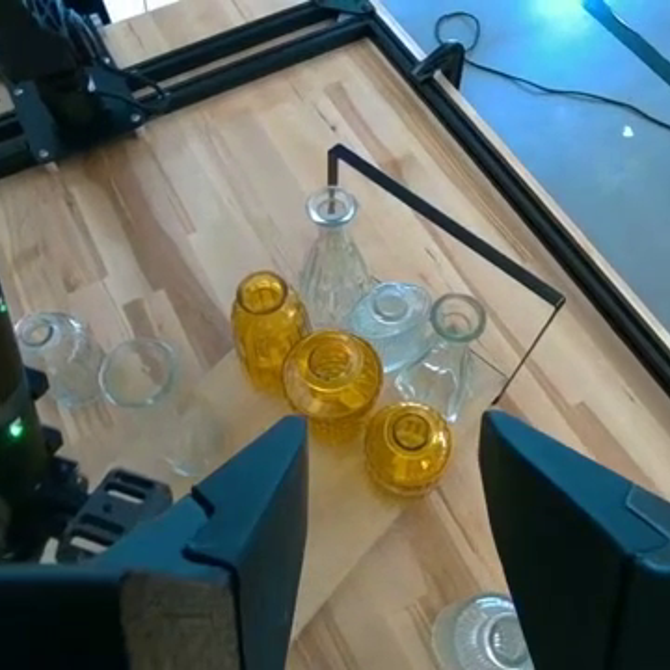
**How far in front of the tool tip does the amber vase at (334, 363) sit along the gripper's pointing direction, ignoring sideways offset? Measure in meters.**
0.290

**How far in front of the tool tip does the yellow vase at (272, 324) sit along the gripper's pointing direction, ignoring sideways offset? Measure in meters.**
0.311

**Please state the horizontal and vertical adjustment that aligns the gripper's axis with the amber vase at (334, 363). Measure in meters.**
left: 0.015, down: 0.110

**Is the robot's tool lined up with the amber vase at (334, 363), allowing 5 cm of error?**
No.

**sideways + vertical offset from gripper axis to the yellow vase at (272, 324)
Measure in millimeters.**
left: 59, down: 89

